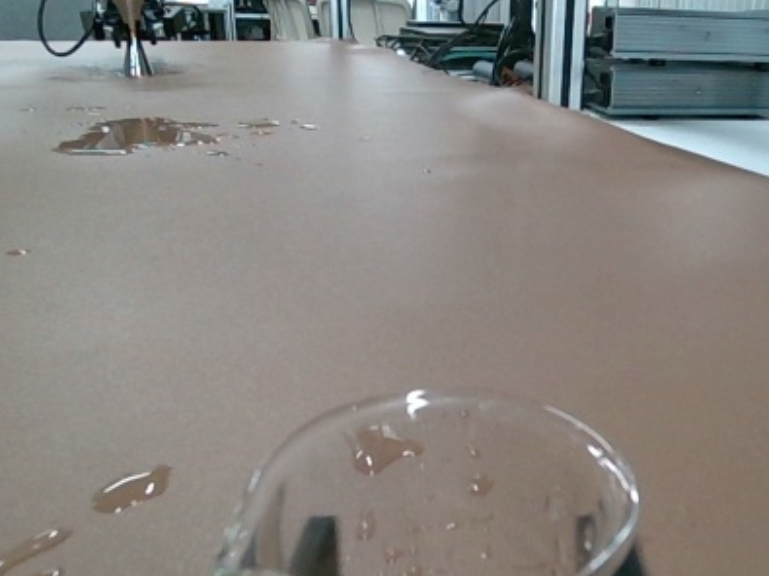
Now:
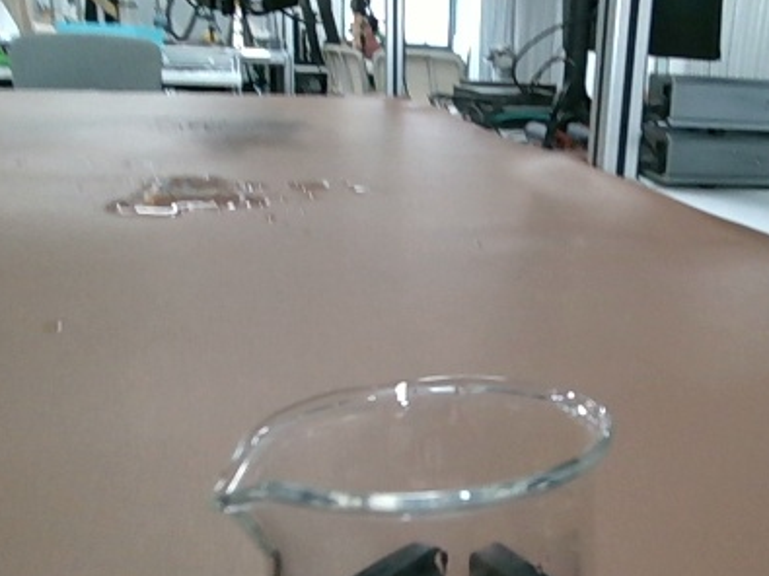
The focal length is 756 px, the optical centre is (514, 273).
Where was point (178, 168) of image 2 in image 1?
[122, 111]
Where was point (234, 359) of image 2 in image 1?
[196, 275]
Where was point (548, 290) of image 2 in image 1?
[494, 210]
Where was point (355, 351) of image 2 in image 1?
[312, 265]
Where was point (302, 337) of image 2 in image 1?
[261, 255]
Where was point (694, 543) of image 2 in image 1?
[621, 403]
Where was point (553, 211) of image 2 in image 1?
[500, 141]
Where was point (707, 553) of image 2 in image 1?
[633, 410]
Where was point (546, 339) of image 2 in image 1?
[492, 250]
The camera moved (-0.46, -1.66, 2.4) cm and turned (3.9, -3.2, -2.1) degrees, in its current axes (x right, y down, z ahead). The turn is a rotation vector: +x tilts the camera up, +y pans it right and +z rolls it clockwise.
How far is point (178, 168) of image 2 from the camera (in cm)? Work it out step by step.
Match in image 1: (122, 111)
Lens distortion: small
With the camera's turn undone = (122, 111) rotated by (-3.9, 3.2, 2.1) degrees = (184, 155)
Shift in y = 155 - 168 = -13 px
Pixels from centre = 155 - 273 = -118 px
Depth = (focal length * move down - pixels from centre * move ahead) / shift = (756 * (-1.66) - (-118) * 2.4) / (-13) = (-1254.96 - (-283.2)) / (-13) = -971.76 / (-13) = 74.8 cm
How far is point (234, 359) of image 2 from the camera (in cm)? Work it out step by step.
Match in image 1: (196, 275)
Lens distortion: small
With the camera's turn undone = (196, 275) rotated by (-3.9, 3.2, 2.1) degrees = (243, 315)
Shift in y = 315 - 359 = -44 px
Pixels from centre = 315 - 273 = 42 px
Depth = (focal length * move down - pixels from centre * move ahead) / shift = (756 * (-1.66) - 42 * 2.4) / (-44) = (-1254.96 - 100.8) / (-44) = -1355.76 / (-44) = 30.8 cm
